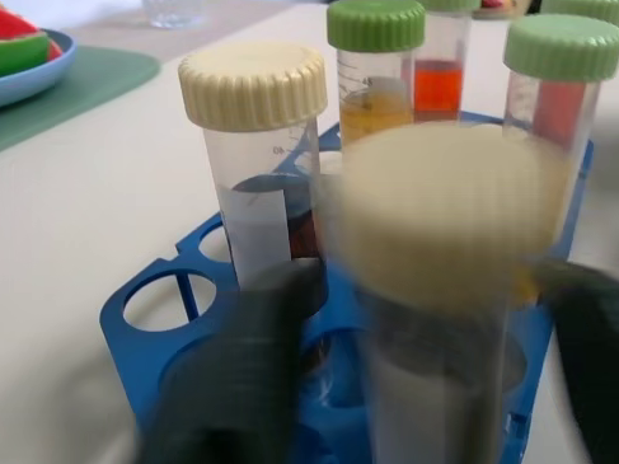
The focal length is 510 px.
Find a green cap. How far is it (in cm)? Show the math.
Position in the image: (361, 23)
Edge pixels: (327, 24), (423, 24)
Size in the image = 423 - 327 = 96 px
True size ≈ 3.2 cm
Depth = focal length · true size / size in the image = 510 · 3.2 / 96 = 17.0 cm
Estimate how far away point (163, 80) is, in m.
0.451
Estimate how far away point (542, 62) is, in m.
0.144
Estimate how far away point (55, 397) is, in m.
0.174
